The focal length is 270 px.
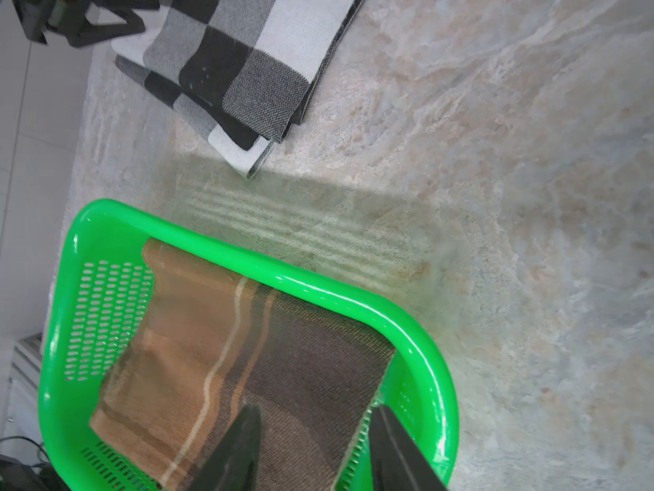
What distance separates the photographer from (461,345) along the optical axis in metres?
0.226

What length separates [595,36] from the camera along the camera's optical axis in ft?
0.677

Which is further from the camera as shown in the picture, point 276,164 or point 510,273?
point 276,164

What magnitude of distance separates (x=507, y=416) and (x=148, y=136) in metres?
0.510

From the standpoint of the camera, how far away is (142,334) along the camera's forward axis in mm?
318

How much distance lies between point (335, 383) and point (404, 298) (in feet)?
0.294

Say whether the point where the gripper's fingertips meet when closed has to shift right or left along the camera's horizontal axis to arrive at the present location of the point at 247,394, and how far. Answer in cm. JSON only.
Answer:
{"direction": "left", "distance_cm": 7.2}

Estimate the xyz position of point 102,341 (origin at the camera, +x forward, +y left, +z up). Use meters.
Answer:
(0.317, 0.269, -0.106)

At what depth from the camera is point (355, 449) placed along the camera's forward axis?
0.690 ft

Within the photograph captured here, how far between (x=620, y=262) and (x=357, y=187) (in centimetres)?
19.6

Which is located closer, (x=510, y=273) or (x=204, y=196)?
(x=510, y=273)

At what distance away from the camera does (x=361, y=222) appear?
0.263 m

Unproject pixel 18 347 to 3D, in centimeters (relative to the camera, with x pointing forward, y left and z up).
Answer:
(50.9, 60.1, -18.4)

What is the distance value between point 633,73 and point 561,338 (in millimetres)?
177

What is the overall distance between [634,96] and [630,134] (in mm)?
25

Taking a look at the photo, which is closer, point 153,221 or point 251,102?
point 153,221

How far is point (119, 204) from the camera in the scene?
9.86 inches

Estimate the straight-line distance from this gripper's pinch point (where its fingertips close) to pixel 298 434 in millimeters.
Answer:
161

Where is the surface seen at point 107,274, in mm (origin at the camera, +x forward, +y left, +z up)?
(303, 250, -31)

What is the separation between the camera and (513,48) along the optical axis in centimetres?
22.5

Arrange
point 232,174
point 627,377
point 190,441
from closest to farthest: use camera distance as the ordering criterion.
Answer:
point 627,377 < point 190,441 < point 232,174

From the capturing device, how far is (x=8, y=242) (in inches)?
18.46

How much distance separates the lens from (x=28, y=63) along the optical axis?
43.6 cm

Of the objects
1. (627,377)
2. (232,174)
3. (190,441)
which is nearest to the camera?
(627,377)

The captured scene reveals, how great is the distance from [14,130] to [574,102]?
74.4cm

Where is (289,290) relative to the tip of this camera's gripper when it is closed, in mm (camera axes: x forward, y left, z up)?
(85, 22, 25)

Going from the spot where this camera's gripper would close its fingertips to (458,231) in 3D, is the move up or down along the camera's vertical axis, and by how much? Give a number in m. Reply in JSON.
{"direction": "up", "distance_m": 0.063}
